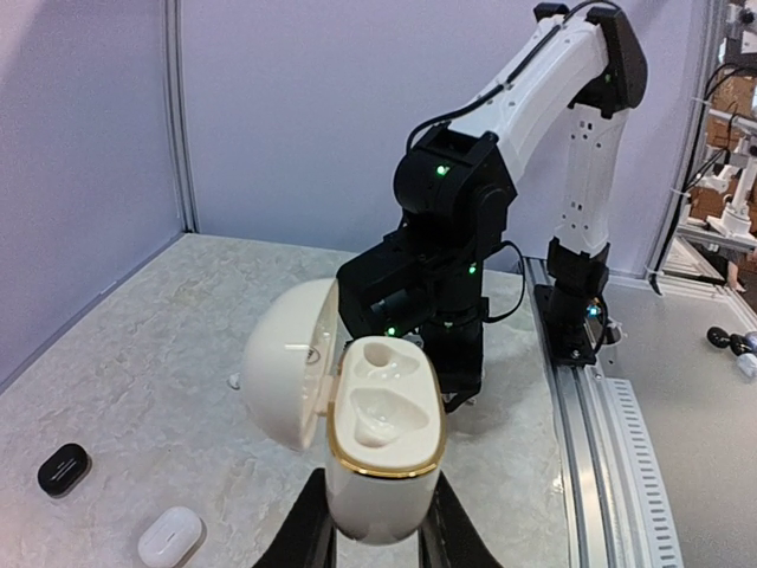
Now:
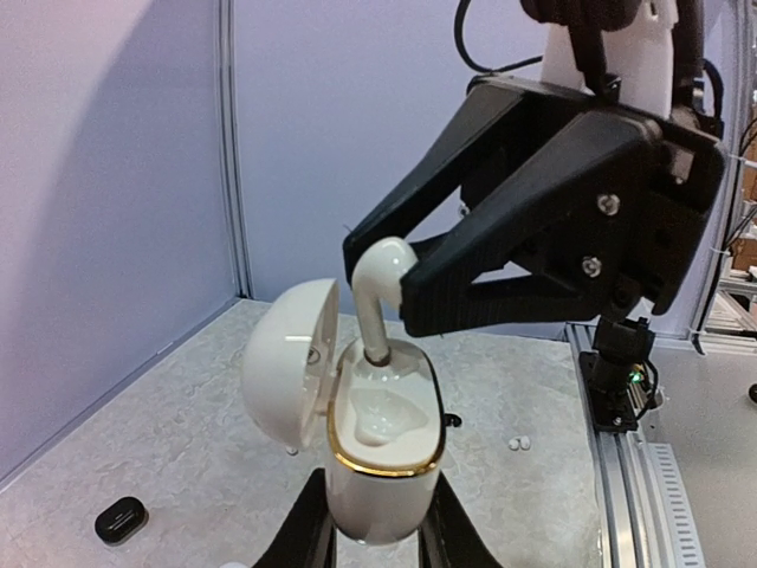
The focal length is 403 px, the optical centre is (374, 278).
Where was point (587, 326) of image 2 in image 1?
[542, 259]
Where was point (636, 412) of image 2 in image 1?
[594, 346]
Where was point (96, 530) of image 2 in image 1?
[39, 482]
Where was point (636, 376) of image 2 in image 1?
[594, 310]
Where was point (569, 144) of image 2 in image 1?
moved
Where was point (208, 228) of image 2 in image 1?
[152, 161]
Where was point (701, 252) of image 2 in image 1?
[660, 191]
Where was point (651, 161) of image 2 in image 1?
moved
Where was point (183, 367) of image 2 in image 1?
[126, 305]
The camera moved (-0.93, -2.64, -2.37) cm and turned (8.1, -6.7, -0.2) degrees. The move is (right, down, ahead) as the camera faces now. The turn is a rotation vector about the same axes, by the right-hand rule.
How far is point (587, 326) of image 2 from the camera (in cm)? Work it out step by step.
In image 1: (542, 259)
Lens distortion: too large to triangulate
Depth ≈ 74.0 cm
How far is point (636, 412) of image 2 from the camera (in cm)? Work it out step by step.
In image 1: (594, 346)
Lens distortion: too large to triangulate
Depth ≈ 48.8 cm
